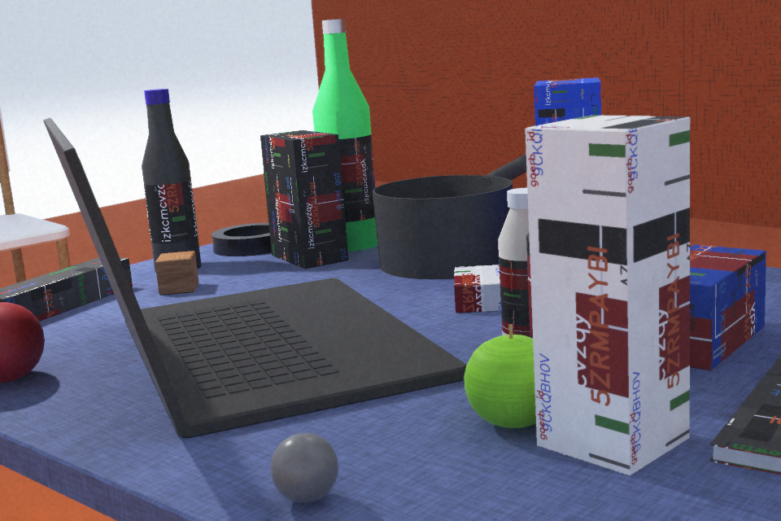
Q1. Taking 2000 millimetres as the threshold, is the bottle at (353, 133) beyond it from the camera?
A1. No

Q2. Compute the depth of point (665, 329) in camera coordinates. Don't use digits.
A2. Six hundred twenty-three millimetres

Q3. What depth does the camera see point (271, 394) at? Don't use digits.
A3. Seven hundred sixty-eight millimetres

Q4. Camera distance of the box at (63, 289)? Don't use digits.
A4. One thousand ninety-five millimetres

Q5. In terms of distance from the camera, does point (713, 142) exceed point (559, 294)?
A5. Yes

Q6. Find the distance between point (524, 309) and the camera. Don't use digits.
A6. Eight hundred forty-seven millimetres

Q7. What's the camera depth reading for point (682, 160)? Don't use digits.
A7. Six hundred thirteen millimetres

